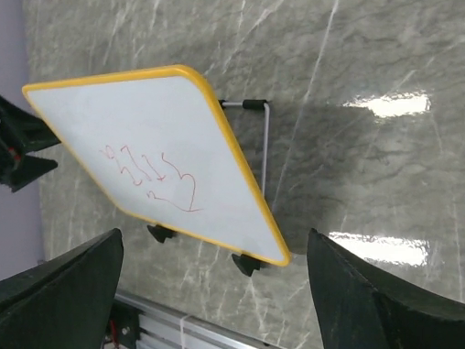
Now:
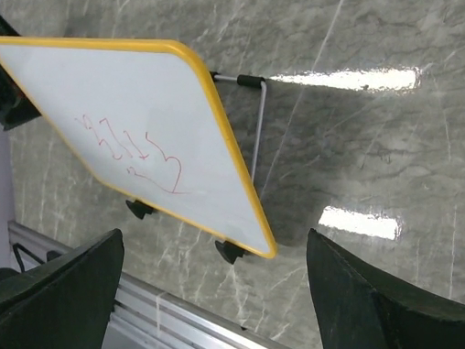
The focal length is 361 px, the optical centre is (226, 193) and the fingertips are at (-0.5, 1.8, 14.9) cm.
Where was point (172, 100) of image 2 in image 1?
[183, 118]
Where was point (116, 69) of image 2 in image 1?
[134, 97]
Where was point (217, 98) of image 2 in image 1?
[222, 113]
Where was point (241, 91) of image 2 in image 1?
[247, 114]
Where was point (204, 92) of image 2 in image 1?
[210, 107]
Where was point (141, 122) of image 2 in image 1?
[157, 144]
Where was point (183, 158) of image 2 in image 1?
[196, 174]
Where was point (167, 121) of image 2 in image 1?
[180, 139]
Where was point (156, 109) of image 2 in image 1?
[169, 131]
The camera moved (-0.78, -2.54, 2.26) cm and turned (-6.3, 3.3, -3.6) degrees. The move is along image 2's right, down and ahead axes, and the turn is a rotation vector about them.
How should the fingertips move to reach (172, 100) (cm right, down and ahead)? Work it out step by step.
Same point in image 1: (183, 118)
Lens distortion: small
Without the rotation = (183, 118) rotated by (6.3, -3.3, 3.6) degrees = (166, 71)
Disparity in y = 71 − 100 = -29 px
Pixels from centre = 71 − 193 = -122 px
Depth = (focal length × move down − pixels from centre × move ahead) ÷ disparity = (361 × (-2.54) − (-122) × 2.26) ÷ (-29) = (-916.94 − (-275.72)) ÷ (-29) = -641.22 ÷ (-29) = 22.1 cm
Right of the camera = (x − centre x) × depth ÷ focal length = (172 − 226) × 22.1 ÷ 361 = -3.3 cm
Down from the camera = (y − centre y) × depth ÷ focal length = (100 − 193) × 22.1 ÷ 361 = -5.7 cm
Offset = (right, down, depth) − fingertips = (-3.3, -5.7, 22.1) − (-0.5, 1.8, 14.9) = (-2.8, -7.5, 7.2) cm
Would closing now pinch that exact spot? no
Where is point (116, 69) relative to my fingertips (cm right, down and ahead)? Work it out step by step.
Same point in image 1: (134, 97)
Lens distortion: small
Without the rotation = (134, 97) rotated by (6.3, -3.3, 3.6) degrees = (115, 44)
Disparity in y = 44 − 69 = -25 px
Pixels from centre = 44 − 193 = -149 px
Depth = (focal length × move down − pixels from centre × move ahead) ÷ disparity = (361 × (-2.54) − (-149) × 2.26) ÷ (-25) = (-916.94 − (-336.74)) ÷ (-25) = -580.2 ÷ (-25) = 23.2 cm
Right of the camera = (x − centre x) × depth ÷ focal length = (116 − 226) × 23.2 ÷ 361 = -7.1 cm
Down from the camera = (y − centre y) × depth ÷ focal length = (69 − 193) × 23.2 ÷ 361 = -8.0 cm
Offset = (right, down, depth) − fingertips = (-7.1, -8.0, 23.2) − (-0.5, 1.8, 14.9) = (-6.6, -9.8, 8.3) cm
Would closing now pinch that exact spot? no
